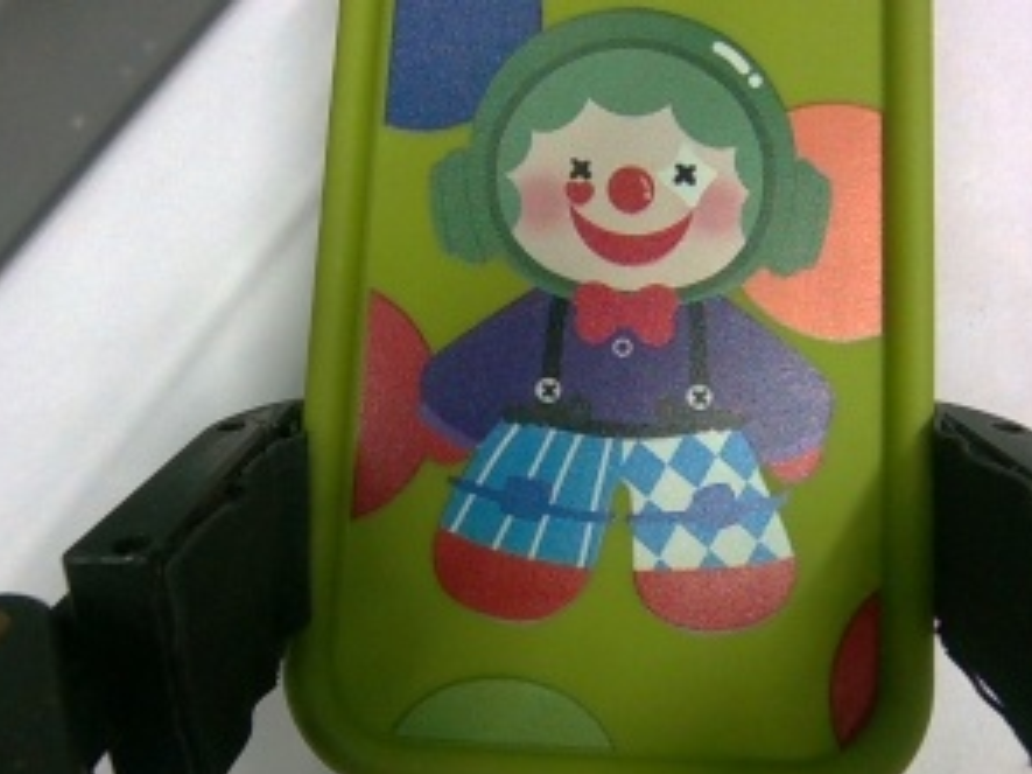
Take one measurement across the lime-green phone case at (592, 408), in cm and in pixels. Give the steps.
True size ≈ 7.2 cm
Edge pixels: (306, 408), (928, 408)
Size in the image = 928 - 306 = 622 px
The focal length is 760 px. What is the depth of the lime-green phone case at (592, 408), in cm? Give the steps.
Distance from the camera = focal length * true size / size in the image = 760 * 7.2 / 622 = 8.8 cm
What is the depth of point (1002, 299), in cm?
13.0
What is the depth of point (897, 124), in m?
0.09
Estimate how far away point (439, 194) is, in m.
0.09
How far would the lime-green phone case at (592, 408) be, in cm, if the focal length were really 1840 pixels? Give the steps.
Distance from the camera = focal length * true size / size in the image = 1840 * 7.2 / 622 = 21.3 cm
